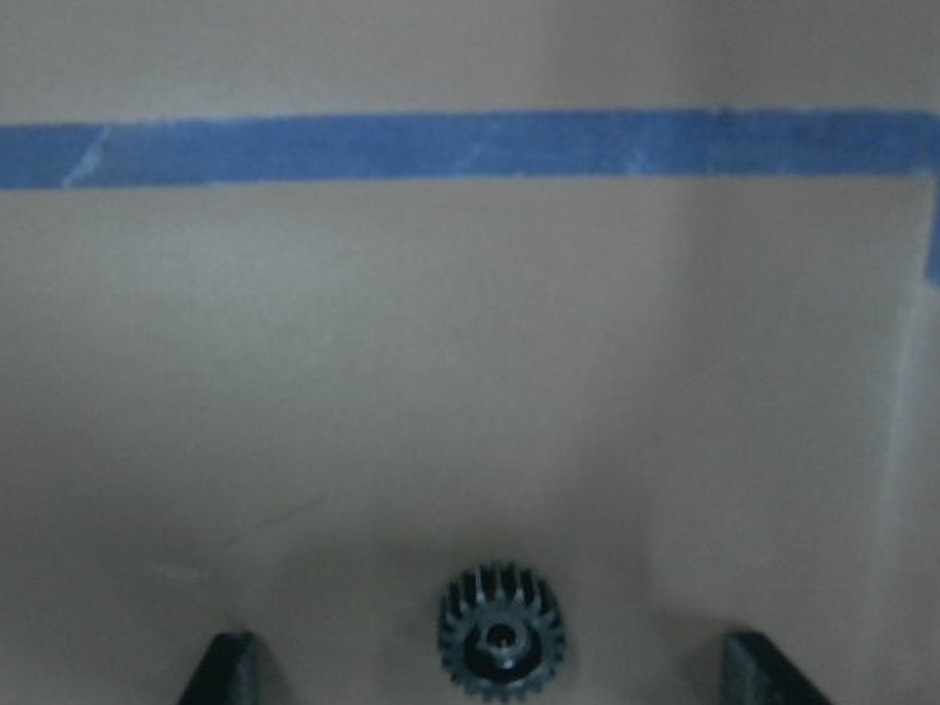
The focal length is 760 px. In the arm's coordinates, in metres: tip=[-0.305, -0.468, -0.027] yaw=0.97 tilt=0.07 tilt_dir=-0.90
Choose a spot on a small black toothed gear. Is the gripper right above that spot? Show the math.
Small black toothed gear: at (502, 636)
Spot straight below the gripper: (483, 645)
Offset right in the picture ≈ 0.002 m
Offset up in the picture ≈ 0.015 m
Picture right, in the arm's axes = (cos(yaw), sin(yaw)) = (cos(0.97), sin(0.97)) = (0.565, 0.825)
Picture up, in the arm's axes = (-sin(yaw), cos(yaw)) = (-0.825, 0.565)
Move = offset right * picture right + offset up * picture up = 0.002 * (0.565, 0.825) + 0.015 * (-0.825, 0.565) = (-0.011, 0.010) m
Target = tip + move = (-0.305, -0.468) + (-0.011, 0.010) = (-0.316, -0.458) m
Distance to move = sqrt((-0.011)^2 + 0.010^2) = 0.015 m
Lined up (within 0.02 m)? 0.015 < 0.02, so yes
